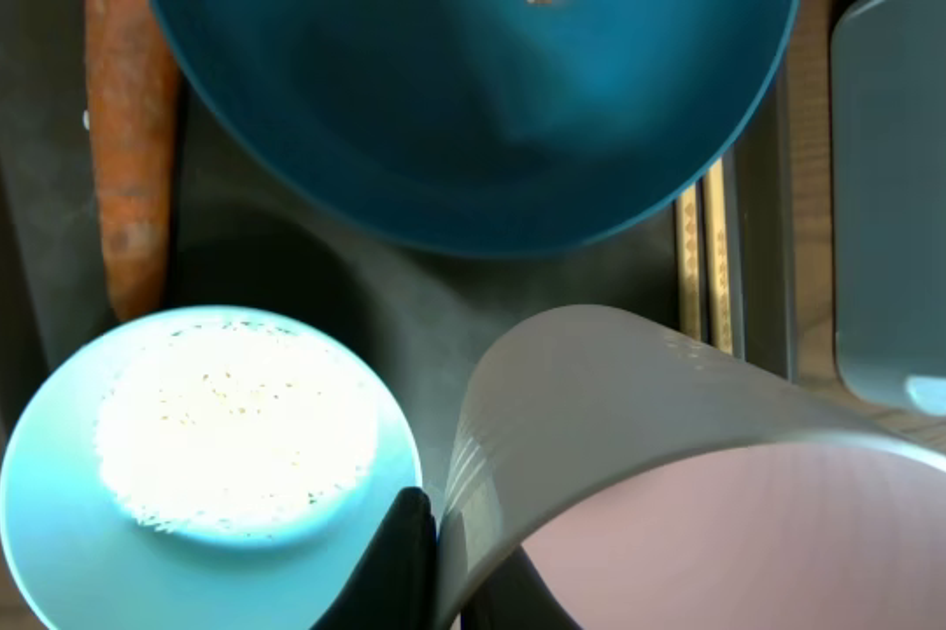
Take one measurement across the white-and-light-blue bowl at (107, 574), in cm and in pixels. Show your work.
Physical span ≈ 11.8 cm
Edges: (2, 468), (419, 468)
Apparent span = 419 - 2 = 417 px
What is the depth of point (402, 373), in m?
0.221
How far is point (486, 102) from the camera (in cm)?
21.2
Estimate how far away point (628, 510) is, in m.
0.122
